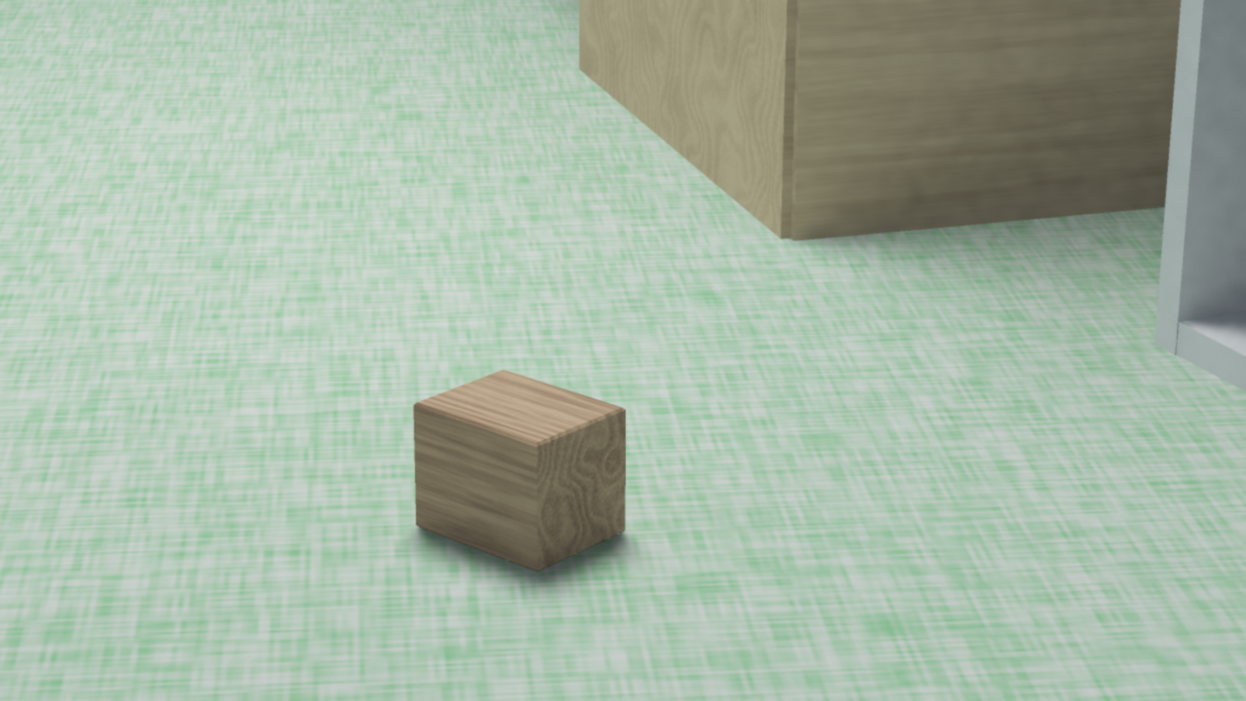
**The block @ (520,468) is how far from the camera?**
67.0cm

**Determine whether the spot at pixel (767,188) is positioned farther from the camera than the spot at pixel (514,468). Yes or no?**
yes

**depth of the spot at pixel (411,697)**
61.3cm

